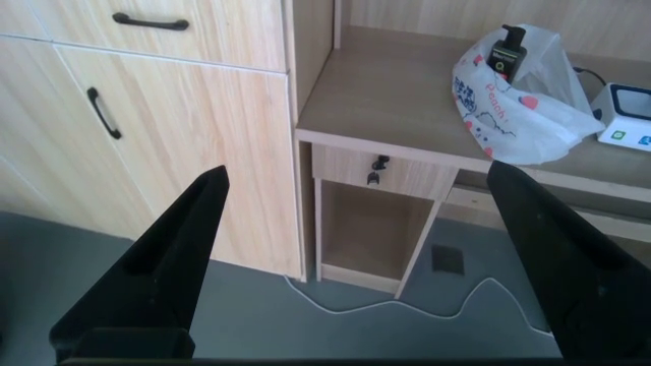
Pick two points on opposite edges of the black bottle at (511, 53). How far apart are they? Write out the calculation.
True span ≈ 6.1 cm
Edge pixels: (493, 44), (523, 59)
Apparent span = √((523 - 493)² + (59 - 44)²) = 34 px
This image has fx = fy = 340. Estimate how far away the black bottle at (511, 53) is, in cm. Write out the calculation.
Depth = focal length · true span / apparent span = 340 · 6.1 / 34 = 61.0 cm
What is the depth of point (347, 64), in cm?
74.1
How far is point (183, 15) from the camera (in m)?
0.487
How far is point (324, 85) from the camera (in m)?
0.691
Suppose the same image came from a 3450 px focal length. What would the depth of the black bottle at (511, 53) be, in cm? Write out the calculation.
Depth = focal length · true span / apparent span = 3450 · 6.1 / 34 = 619.0 cm
